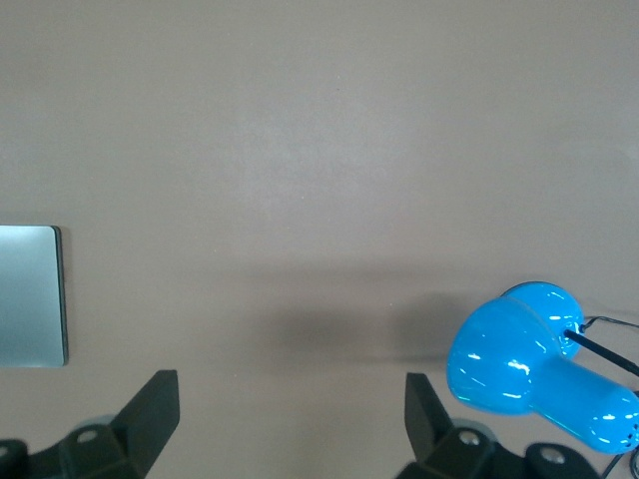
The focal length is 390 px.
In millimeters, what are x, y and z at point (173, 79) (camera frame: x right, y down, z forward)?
(-209, -228, 540)

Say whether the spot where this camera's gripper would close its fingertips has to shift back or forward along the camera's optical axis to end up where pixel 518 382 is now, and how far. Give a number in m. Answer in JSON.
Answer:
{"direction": "forward", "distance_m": 0.164}

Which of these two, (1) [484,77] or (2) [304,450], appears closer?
(1) [484,77]

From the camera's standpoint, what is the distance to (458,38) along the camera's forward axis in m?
0.53

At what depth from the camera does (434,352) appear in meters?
0.58

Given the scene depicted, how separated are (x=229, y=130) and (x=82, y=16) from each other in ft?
0.83

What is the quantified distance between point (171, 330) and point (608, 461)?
697 mm

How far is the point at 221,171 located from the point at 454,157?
334 mm

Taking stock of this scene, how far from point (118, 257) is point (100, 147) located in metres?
0.16

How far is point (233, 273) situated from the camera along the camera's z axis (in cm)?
56.8

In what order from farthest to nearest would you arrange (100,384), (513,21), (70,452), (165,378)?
(100,384) → (513,21) → (165,378) → (70,452)

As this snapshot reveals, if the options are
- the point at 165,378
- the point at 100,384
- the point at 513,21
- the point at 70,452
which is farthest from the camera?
the point at 100,384

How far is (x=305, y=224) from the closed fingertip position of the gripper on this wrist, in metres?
0.41

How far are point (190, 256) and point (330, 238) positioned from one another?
8.19 inches

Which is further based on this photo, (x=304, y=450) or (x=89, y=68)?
(x=304, y=450)

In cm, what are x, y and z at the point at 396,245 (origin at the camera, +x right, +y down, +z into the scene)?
(10.9, 0.7, 56.3)

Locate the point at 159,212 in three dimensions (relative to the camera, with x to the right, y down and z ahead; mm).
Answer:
(-236, -42, 559)

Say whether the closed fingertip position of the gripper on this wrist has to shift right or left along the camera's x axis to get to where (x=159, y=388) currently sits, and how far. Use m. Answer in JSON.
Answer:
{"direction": "left", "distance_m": 0.045}

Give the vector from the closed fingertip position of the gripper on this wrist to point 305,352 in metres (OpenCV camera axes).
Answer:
(-0.015, 0.108, 0.416)

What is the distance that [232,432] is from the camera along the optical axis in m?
0.59

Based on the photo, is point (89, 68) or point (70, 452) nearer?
point (70, 452)

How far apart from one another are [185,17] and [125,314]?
0.44 metres

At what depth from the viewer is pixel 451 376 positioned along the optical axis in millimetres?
366

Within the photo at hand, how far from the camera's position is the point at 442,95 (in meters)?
0.54

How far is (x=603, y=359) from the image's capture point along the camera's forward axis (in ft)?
1.90

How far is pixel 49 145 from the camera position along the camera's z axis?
55.0cm

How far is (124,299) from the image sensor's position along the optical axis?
1.878 feet
